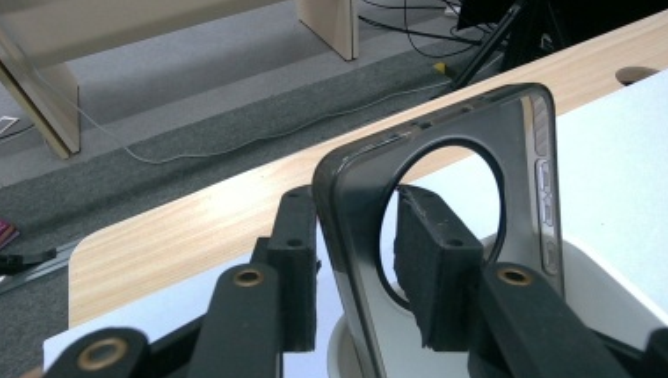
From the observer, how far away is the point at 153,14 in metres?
1.254

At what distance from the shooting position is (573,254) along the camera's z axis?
128 millimetres

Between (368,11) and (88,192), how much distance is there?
62.03 inches

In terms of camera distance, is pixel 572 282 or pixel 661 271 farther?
pixel 661 271

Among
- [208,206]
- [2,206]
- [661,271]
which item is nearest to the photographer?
[661,271]

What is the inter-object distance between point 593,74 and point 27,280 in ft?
4.664

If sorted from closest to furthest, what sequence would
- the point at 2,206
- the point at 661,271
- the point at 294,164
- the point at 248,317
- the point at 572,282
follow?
the point at 248,317
the point at 572,282
the point at 661,271
the point at 294,164
the point at 2,206

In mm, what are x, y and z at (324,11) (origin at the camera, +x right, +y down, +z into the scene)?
(-44, -790, 1694)

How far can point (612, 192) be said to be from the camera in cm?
26.9

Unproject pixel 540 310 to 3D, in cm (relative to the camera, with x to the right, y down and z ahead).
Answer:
(3.3, 1.9, 6.1)

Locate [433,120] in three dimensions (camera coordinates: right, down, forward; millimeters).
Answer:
(25, -17, 96)

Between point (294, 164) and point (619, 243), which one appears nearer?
point (619, 243)

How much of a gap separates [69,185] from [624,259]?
5.085ft

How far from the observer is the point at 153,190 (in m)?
1.265

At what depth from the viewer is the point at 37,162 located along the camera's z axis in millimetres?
1411

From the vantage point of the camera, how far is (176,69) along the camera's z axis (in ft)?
5.898

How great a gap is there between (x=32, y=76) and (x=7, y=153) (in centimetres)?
44.3

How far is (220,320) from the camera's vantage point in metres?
0.059

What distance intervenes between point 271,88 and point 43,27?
785mm

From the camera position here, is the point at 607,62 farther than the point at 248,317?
Yes

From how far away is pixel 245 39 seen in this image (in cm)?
195.0

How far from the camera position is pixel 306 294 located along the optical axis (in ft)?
0.255

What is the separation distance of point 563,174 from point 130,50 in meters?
2.216
